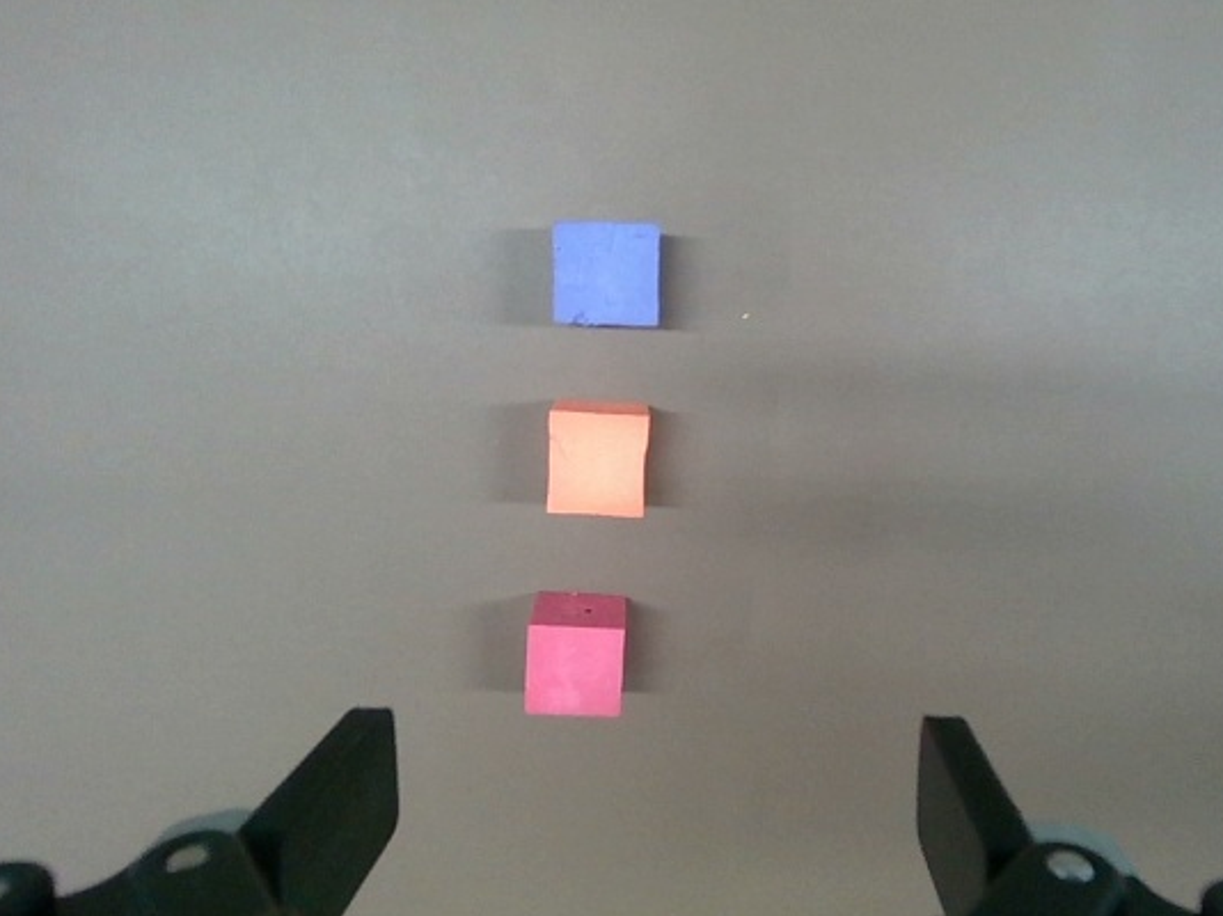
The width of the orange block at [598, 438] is 2.2 in.
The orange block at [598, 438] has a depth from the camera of 20.9 in.
